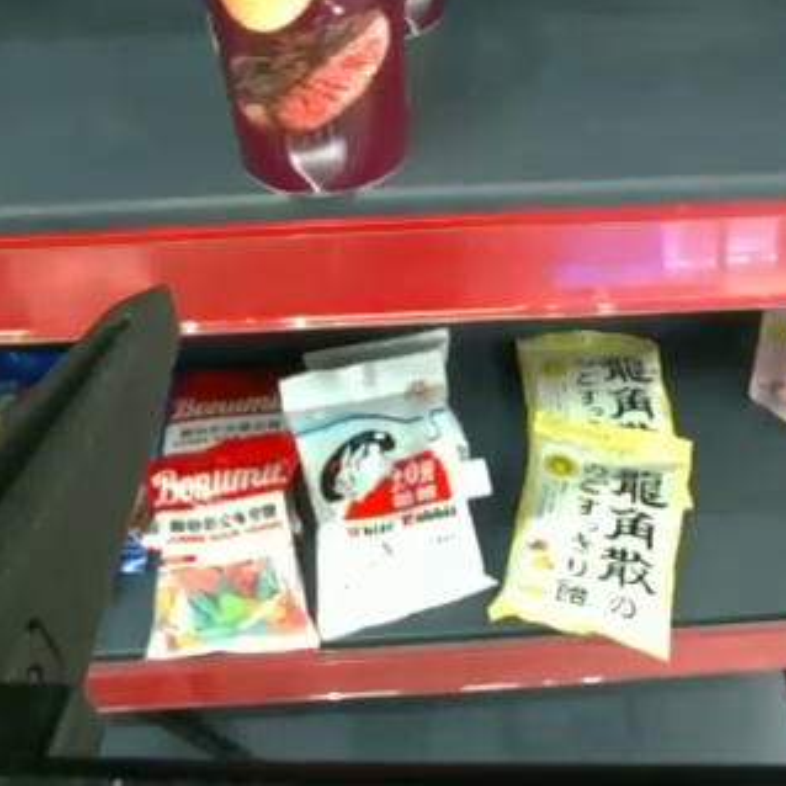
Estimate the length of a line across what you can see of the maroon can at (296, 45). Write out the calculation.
Real size ≈ 5.8 cm
Opposite edges: (219, 47), (401, 43)
Apparent size = sqrt((401 - 219)^2 + (47 - 43)^2) = 182 px
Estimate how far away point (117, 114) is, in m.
0.34
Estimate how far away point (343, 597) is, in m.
0.63
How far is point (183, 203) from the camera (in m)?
0.29
